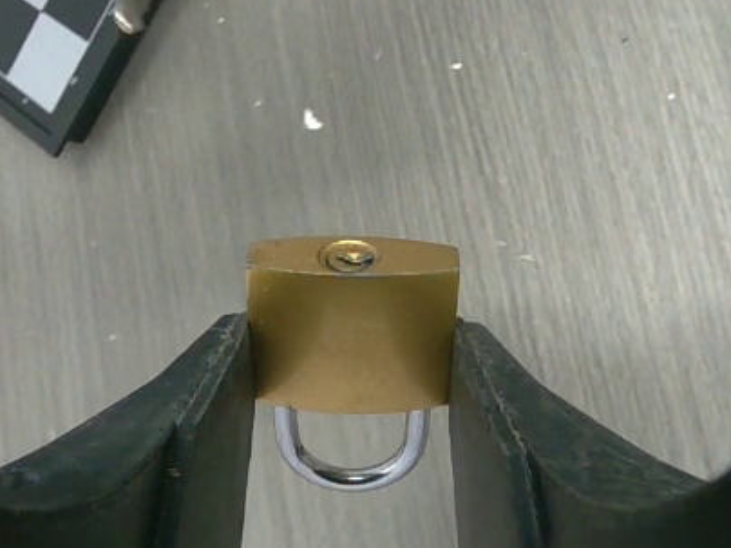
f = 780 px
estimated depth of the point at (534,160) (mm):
279
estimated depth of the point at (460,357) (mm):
128
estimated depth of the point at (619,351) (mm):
262
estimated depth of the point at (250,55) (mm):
331
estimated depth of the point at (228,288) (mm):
326
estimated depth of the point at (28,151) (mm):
379
